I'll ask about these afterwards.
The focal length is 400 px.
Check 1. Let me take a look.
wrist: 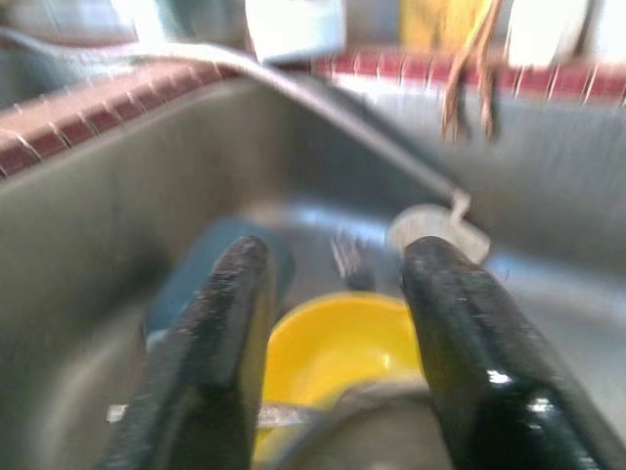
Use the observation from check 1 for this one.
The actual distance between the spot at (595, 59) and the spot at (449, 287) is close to 10.2 in.
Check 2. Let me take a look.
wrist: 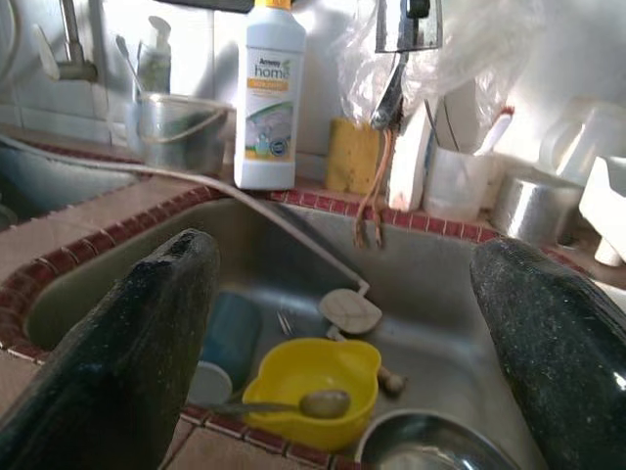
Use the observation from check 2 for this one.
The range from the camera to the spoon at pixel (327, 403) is 14.2 in.
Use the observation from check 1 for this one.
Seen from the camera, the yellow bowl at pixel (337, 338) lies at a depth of 9.6 in.
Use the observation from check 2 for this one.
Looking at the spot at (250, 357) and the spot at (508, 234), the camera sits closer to the spot at (250, 357).
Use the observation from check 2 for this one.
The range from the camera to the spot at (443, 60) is 13.8 in.
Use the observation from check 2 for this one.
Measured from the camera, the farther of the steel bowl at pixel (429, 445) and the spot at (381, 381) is the spot at (381, 381).
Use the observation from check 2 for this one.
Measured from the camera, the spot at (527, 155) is 19.0 in away.
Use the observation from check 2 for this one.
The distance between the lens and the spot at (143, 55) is 19.7 in.
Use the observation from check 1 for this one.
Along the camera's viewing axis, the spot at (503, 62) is 10.6 in out.
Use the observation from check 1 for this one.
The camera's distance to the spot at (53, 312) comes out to 10.0 in.
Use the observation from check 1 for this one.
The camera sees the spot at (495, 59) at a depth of 10.7 in.
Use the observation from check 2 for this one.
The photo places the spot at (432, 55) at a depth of 13.5 in.
